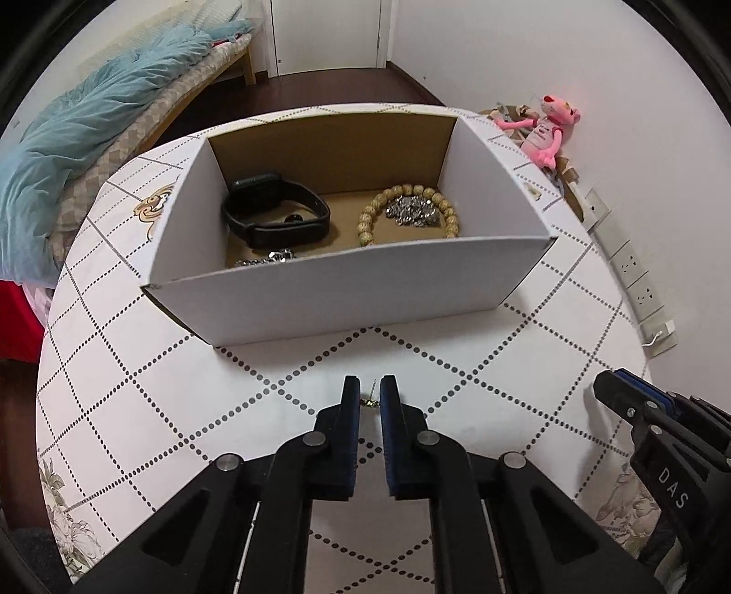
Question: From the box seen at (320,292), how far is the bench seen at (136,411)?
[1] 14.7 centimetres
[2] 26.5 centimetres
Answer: 1

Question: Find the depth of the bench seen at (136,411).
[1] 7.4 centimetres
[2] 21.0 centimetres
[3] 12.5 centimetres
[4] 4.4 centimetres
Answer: 3

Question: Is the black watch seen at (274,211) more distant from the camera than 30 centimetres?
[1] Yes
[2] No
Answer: 2

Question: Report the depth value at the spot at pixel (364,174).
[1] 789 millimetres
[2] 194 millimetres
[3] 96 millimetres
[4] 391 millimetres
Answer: 2

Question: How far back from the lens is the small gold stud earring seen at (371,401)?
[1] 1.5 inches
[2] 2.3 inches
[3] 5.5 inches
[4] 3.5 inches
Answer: 3

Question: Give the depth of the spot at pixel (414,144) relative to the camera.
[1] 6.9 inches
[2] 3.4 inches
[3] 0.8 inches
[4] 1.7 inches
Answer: 1

